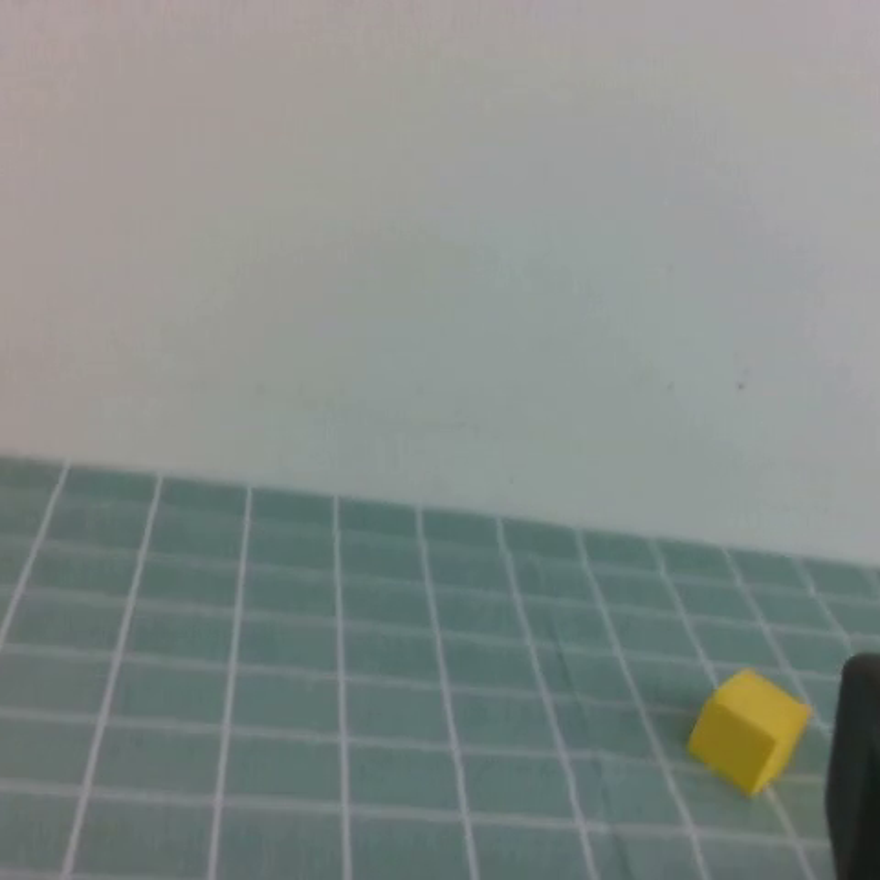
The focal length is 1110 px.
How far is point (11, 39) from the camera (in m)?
0.511
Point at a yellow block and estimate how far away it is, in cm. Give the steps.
Position in the image: (748, 730)
Edges: (719, 774), (778, 685)
Size in pixels = sqrt((778 - 719)**2 + (774 - 685)**2) = 107 px
Physical size ~ 4.9 cm
Distance = focal length * physical size / size in pixels = 1110 * 4.9 / 107 = 50.8 cm
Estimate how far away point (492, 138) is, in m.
0.567
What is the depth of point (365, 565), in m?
0.597
